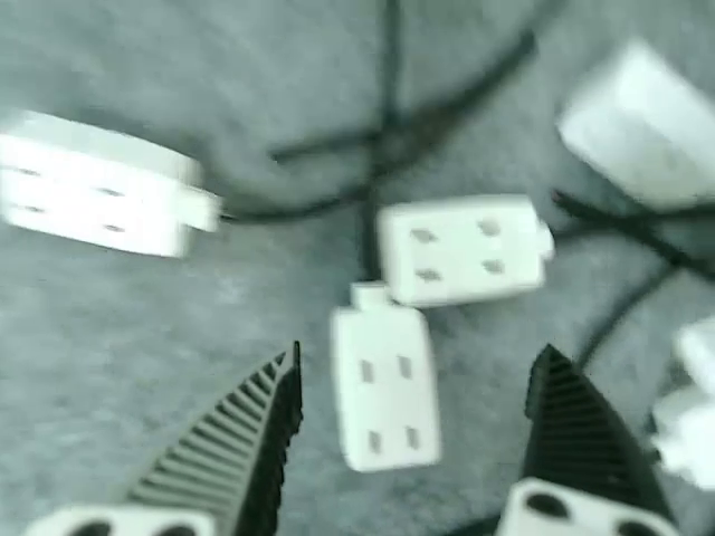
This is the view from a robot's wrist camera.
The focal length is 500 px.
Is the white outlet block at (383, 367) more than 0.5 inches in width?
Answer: Yep.
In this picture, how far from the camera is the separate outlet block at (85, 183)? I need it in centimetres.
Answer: 13.9 centimetres.
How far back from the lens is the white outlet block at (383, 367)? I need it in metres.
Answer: 0.155 metres.
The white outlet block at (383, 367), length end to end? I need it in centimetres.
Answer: 5.6 centimetres.
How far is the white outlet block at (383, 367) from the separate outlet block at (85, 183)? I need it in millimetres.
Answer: 100 millimetres.
